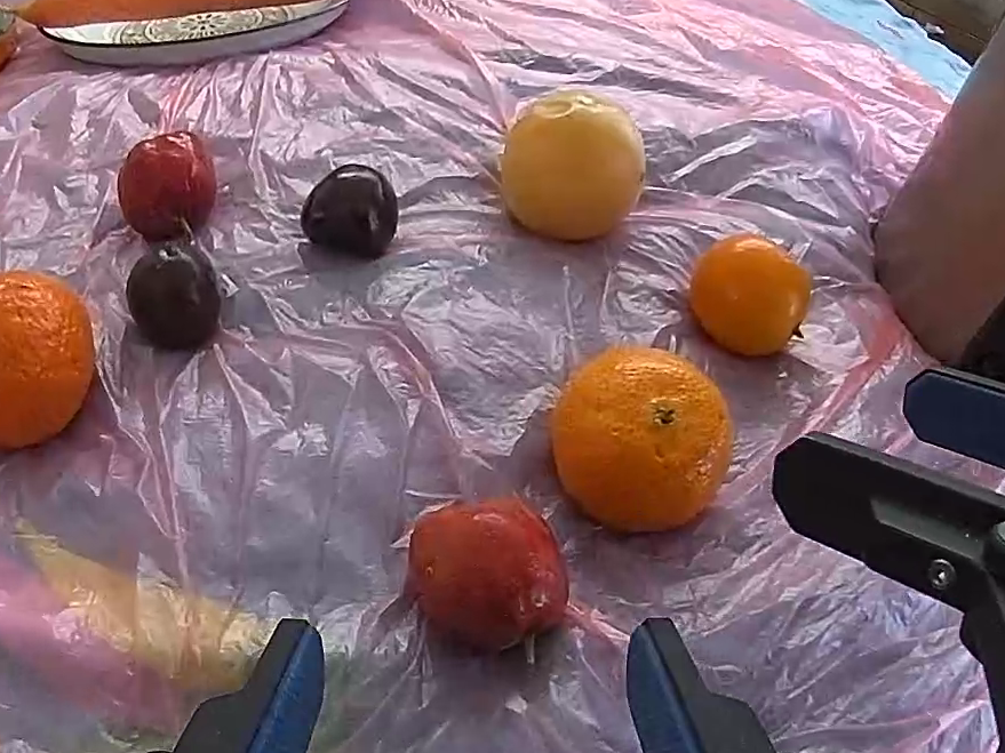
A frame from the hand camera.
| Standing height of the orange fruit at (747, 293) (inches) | 0.9 |
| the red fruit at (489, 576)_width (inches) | 1.2 |
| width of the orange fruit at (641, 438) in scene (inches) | 1.7 |
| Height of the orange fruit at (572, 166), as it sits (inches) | 1.4 |
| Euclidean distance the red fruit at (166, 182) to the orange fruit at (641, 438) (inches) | 6.3 |
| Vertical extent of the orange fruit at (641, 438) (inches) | 0.8 |
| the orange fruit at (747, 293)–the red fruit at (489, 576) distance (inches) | 4.7 |
